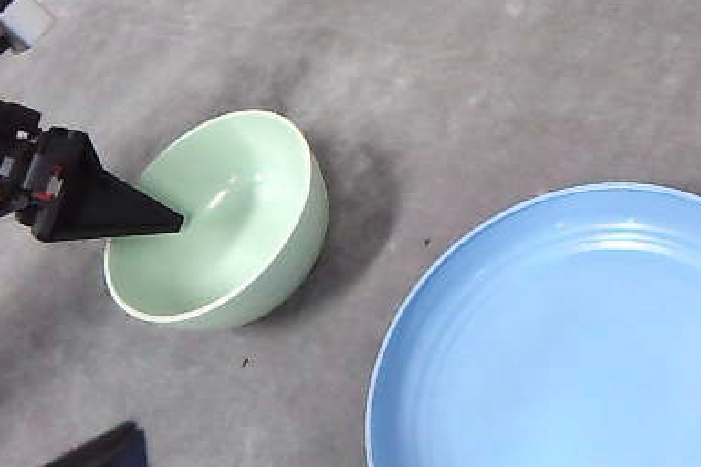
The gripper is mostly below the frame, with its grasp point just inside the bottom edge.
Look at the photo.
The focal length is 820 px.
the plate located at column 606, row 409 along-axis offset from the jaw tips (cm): 20
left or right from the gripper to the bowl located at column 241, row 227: left
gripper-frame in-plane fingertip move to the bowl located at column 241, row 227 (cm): 12 left / 10 down
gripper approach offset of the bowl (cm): 36
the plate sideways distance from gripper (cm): 7 right
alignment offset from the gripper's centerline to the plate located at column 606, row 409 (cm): 7 right / 12 down
